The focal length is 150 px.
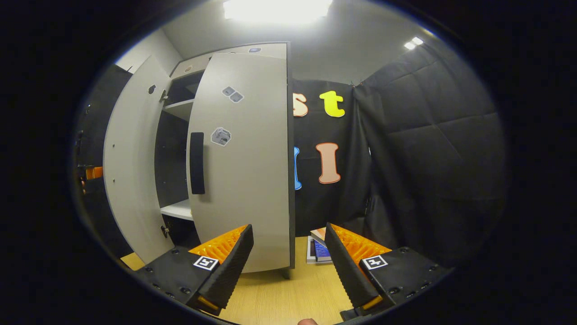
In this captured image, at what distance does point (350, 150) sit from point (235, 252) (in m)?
1.031

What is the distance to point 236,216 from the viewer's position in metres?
0.298

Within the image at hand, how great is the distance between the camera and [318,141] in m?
0.973

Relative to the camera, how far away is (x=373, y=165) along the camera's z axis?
874 millimetres

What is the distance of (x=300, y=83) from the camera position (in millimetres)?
1013

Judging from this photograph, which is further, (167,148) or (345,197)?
(345,197)

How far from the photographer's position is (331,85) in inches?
40.69

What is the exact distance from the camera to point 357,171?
0.952m

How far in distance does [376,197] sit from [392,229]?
292 millimetres

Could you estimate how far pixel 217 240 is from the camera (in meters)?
0.099

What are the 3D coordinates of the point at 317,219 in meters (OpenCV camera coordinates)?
(0.196, 0.422, 0.931)

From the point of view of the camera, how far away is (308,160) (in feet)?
3.138

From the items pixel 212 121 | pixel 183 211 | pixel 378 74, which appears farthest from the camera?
pixel 378 74

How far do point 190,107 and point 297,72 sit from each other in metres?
1.017

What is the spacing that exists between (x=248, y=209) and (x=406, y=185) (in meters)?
0.766

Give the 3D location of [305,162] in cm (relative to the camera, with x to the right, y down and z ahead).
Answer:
(10.8, -2.8, 95.4)

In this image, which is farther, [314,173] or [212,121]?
[314,173]

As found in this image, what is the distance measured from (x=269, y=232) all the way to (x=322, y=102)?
3.485 feet

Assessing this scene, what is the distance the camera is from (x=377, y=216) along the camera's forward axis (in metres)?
0.808

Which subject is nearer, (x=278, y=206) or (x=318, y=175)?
(x=278, y=206)

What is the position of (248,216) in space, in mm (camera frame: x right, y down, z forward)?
(-97, 134, 307)

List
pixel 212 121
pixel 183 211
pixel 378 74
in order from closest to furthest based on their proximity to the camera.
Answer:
pixel 212 121, pixel 183 211, pixel 378 74

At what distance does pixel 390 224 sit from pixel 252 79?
1.087 meters
